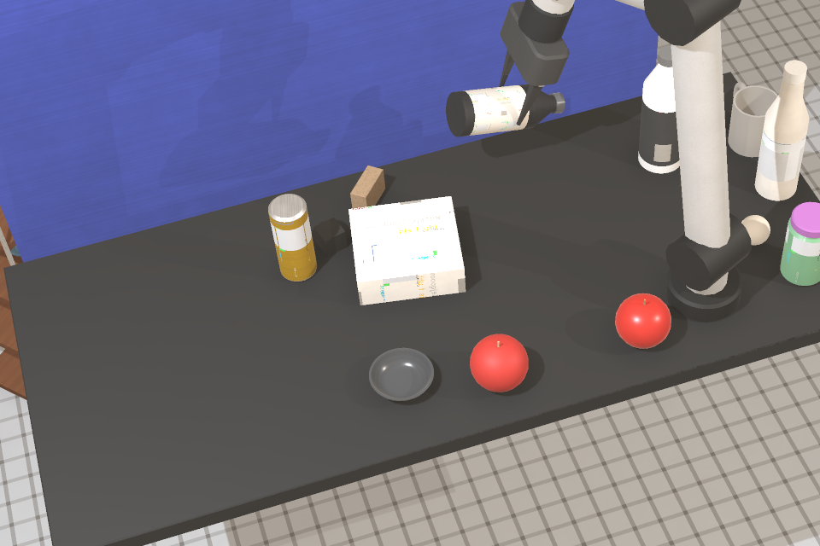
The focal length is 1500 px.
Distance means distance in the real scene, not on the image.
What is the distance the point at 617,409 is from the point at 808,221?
1.090 metres

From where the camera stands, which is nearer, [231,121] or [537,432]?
[231,121]

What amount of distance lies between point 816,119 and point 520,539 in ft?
4.357

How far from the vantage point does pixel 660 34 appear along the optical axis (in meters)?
1.756

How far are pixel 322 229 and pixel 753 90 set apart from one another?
26.47 inches

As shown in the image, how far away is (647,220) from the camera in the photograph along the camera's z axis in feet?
7.128

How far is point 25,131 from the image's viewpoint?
239.4 cm

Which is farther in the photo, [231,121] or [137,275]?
[231,121]

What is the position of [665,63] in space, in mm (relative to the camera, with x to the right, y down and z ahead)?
(357, -292, 2091)

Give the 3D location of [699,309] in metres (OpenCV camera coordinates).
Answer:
(0.391, 0.049, 2.023)

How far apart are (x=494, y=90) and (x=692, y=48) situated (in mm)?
454

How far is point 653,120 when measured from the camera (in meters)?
2.156

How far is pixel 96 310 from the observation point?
2.131m

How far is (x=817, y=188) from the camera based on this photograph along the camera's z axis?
3379mm

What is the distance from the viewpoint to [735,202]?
85.96 inches

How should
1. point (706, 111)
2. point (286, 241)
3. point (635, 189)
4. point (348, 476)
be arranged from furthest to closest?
point (635, 189) → point (286, 241) → point (348, 476) → point (706, 111)

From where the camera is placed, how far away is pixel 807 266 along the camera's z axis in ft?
6.680
